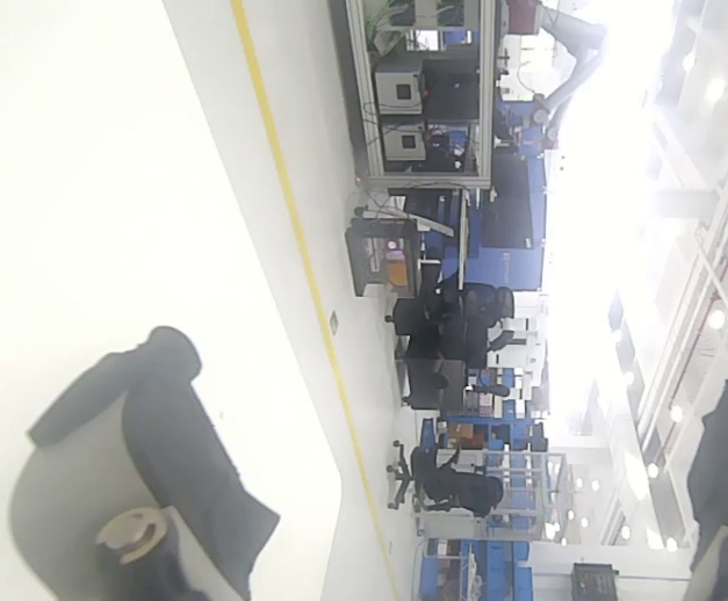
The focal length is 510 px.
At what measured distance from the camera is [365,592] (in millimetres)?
3871

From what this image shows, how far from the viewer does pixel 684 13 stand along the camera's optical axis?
7.95 m

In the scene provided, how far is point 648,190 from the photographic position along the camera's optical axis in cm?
752.3

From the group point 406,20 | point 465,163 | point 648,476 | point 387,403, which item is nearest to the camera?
point 406,20

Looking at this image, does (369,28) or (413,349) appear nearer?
(369,28)

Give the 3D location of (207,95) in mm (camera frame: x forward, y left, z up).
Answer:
(1932, 468, 640)

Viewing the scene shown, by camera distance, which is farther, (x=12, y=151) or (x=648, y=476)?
(x=648, y=476)

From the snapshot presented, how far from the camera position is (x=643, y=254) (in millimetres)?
7873

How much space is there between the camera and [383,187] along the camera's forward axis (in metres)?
3.76

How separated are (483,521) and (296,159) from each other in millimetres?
5950

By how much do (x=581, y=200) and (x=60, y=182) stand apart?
8359 mm

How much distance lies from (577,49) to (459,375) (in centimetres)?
298.5

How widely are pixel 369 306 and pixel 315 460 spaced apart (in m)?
3.24

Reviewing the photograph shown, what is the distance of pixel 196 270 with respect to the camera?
1.709ft

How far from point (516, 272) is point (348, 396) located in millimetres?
2430

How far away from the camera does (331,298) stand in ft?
10.22

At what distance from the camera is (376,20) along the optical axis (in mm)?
3165

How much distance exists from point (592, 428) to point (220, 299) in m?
8.55

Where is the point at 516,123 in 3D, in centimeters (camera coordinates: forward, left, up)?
(376.1, -113.3, 124.6)

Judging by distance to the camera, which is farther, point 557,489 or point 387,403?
point 557,489

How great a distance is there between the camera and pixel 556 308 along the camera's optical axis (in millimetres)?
7779

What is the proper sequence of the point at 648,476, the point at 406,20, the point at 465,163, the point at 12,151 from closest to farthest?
the point at 12,151 < the point at 406,20 < the point at 465,163 < the point at 648,476

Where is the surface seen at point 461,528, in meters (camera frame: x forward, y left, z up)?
(6.740, -1.381, -3.206)
